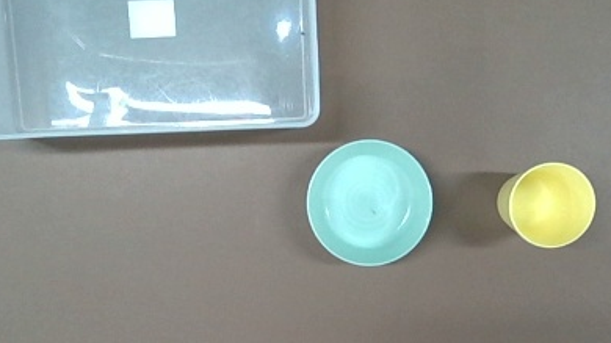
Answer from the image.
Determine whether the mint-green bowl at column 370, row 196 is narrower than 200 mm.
Yes.
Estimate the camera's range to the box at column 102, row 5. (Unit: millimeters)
591
